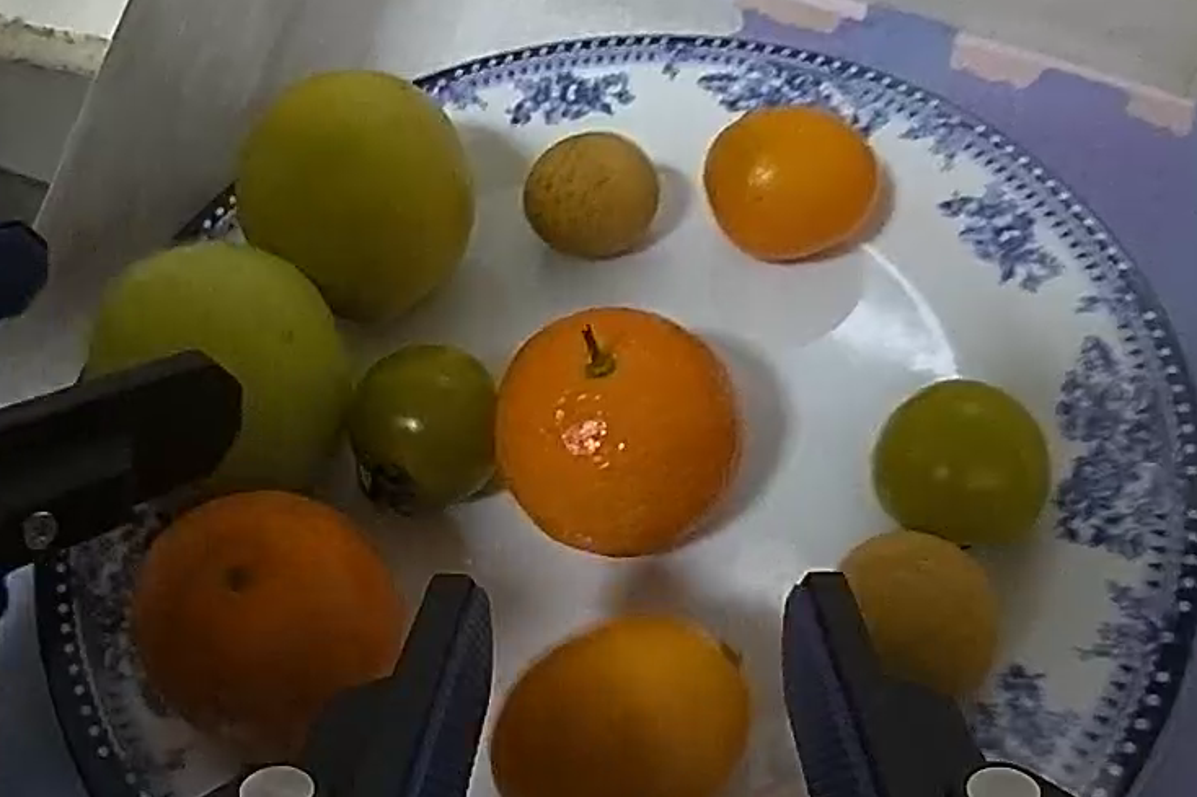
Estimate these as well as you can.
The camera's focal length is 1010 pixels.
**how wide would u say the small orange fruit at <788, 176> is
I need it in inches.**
About 1.3 inches across.

